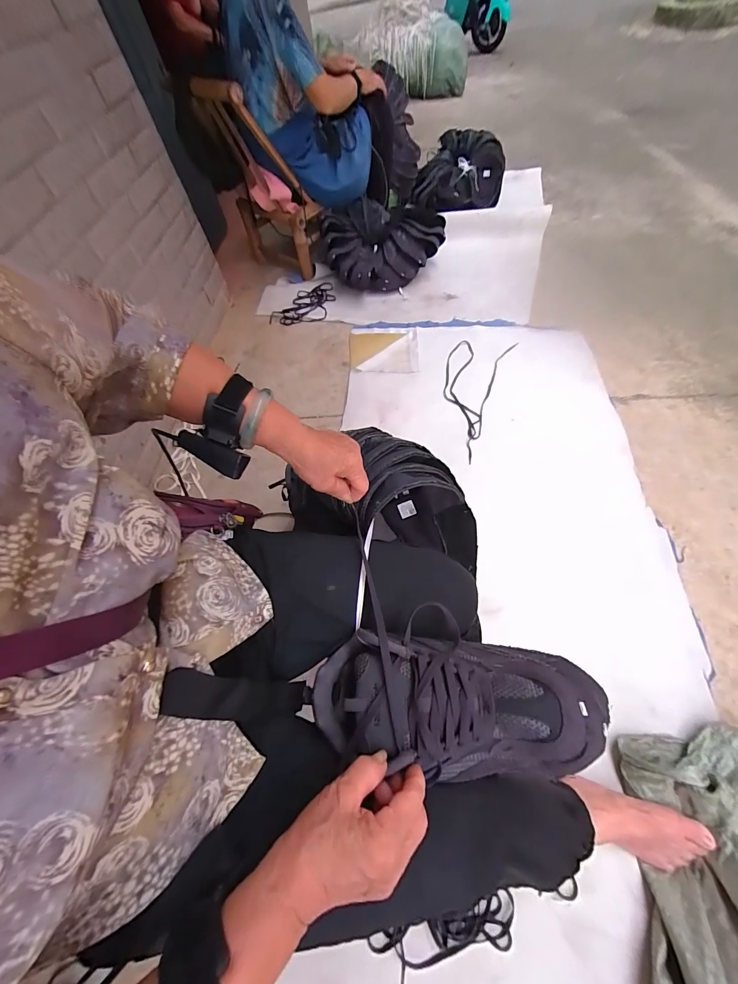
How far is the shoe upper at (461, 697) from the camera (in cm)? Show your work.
Endpoints: (312, 695), (608, 729)
True size ≈ 28.8 cm
Size in pixels = √((608 − 312)² + (729 − 695)²) = 298 px
Focal length ≈ 370 px
Depth = focal length × true size ÷ size in pixels = 370 × 28.8 ÷ 298 = 35.8 cm
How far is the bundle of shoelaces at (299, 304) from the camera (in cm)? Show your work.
Endpoints: (270, 319), (335, 296)
True size ≈ 26.0 cm
Size in pixels = √((335 − 270)² + (319 − 296)²) = 69 px
Depth = focal length × true size ÷ size in pixels = 370 × 26.0 ÷ 69 = 139.4 cm
